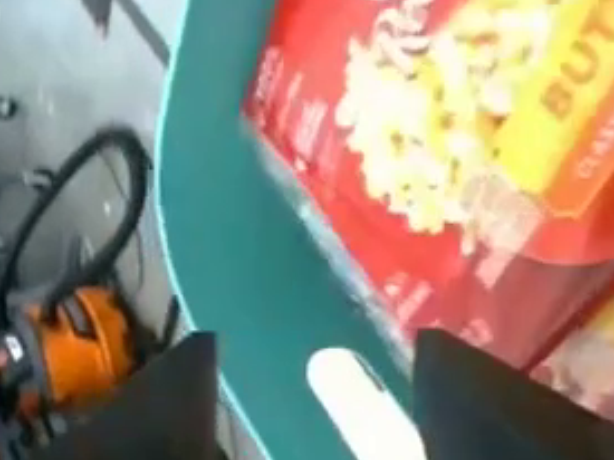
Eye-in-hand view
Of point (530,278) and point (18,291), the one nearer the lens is point (530,278).
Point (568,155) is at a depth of 0.12m.
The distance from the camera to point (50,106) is 3.07m.
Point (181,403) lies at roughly 0.08m from the camera.
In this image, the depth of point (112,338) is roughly 2.56m.
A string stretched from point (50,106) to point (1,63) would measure 0.65m.
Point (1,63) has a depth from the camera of 3.49m.
